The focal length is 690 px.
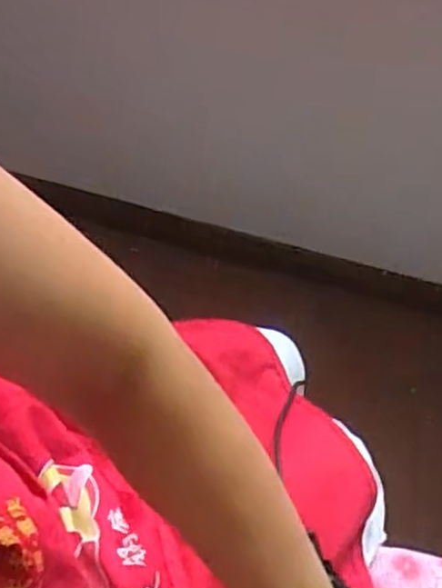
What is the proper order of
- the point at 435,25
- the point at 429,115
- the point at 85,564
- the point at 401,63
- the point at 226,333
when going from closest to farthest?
the point at 85,564
the point at 226,333
the point at 435,25
the point at 401,63
the point at 429,115

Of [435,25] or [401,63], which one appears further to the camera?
[401,63]

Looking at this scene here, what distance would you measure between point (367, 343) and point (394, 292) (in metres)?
0.113

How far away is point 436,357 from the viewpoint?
1.268 m

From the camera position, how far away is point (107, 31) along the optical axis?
96.8 centimetres

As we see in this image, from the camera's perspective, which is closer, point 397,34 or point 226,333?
point 226,333

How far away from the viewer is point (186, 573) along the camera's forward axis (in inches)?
19.67

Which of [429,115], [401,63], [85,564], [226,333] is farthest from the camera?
[429,115]

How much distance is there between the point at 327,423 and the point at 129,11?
63.2cm

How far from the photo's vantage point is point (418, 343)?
1.267 m

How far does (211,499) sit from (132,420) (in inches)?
2.54

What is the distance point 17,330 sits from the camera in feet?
1.113

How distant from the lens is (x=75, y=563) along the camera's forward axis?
1.537 feet

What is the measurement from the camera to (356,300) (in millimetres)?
1276

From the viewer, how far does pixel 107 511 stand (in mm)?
517

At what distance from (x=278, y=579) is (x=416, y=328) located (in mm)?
930

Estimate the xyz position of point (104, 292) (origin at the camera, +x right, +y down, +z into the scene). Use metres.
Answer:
(-0.057, -0.001, 0.341)

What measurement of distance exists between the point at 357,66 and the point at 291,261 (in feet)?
1.547

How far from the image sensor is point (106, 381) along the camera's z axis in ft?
1.168

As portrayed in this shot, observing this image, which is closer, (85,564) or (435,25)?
(85,564)

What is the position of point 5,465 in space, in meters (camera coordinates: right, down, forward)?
(-0.141, 0.112, 0.470)

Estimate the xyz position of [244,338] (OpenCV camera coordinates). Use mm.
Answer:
(23, 42, 673)

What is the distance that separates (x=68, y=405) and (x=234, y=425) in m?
0.088
